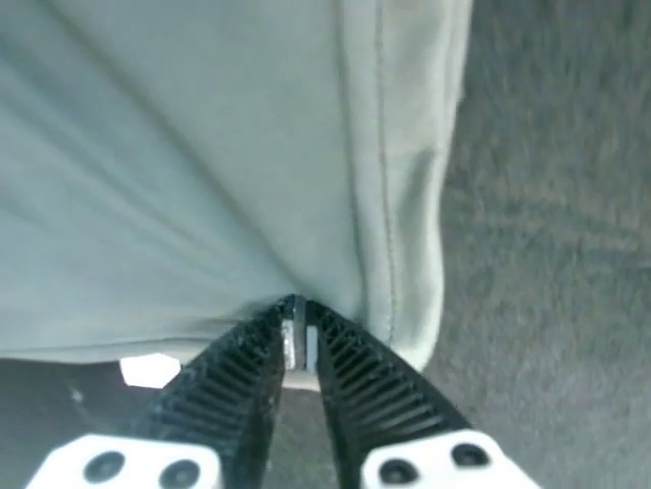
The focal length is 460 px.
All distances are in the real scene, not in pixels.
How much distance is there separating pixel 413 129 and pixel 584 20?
0.045 m

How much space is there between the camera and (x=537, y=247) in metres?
0.128

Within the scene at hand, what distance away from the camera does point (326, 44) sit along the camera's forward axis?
10.8cm

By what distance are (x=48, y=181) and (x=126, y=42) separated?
1.62 inches

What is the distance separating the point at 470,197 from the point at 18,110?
0.115 metres

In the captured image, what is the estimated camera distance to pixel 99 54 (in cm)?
10.9

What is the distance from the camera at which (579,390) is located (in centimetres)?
14.8

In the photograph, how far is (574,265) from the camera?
5.10 inches

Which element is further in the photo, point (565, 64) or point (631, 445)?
point (631, 445)

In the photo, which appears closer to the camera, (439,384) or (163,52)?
(163,52)

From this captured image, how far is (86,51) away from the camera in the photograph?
109mm

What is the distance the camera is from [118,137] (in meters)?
0.115

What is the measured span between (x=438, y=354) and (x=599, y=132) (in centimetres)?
7.6

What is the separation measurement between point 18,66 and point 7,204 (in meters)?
0.034

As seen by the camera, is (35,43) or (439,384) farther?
(439,384)

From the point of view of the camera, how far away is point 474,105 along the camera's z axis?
11.3 cm

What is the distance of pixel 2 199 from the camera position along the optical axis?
0.386 ft

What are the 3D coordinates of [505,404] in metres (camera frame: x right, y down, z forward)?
(0.056, 0.053, 0.152)

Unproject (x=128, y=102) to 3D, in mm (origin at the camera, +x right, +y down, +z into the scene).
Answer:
(-51, -35, 113)

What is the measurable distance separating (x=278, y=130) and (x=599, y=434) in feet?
0.475

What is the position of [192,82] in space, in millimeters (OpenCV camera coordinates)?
(-34, -39, 110)
